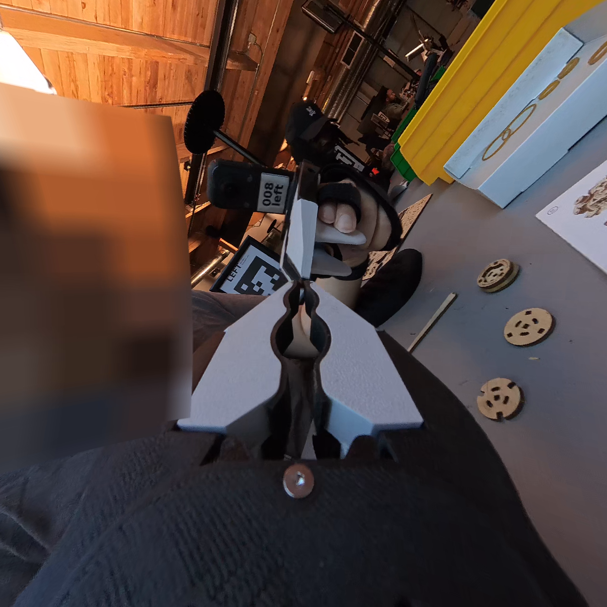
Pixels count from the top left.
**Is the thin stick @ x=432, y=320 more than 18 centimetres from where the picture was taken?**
Yes

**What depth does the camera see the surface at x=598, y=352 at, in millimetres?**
I'd say 117 millimetres.

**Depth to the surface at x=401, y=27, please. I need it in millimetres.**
I'd say 4911 millimetres.

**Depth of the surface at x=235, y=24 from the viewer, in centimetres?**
298.0 centimetres, roughly.

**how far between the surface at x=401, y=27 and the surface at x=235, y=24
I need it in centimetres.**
About 389.1 centimetres.

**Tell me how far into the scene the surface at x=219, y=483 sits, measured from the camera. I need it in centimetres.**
It's 5.0 centimetres away.

